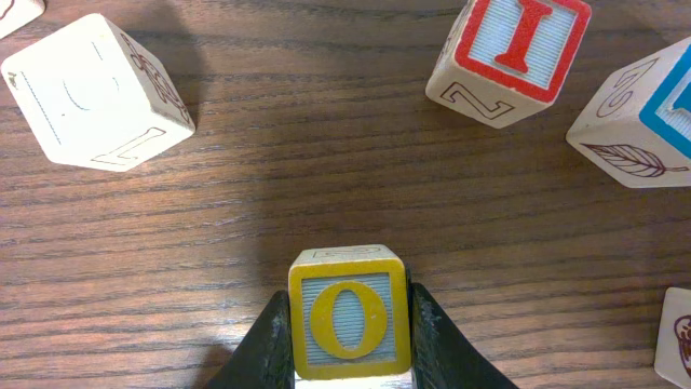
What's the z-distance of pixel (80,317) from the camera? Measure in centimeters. roughly 11.7cm
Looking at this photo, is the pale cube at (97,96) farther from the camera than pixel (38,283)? no
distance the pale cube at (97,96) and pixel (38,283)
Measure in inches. roughly 2.9in
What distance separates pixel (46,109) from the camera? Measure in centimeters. roughly 8.9cm
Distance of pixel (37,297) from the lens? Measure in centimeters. roughly 11.7cm
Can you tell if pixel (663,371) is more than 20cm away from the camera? no
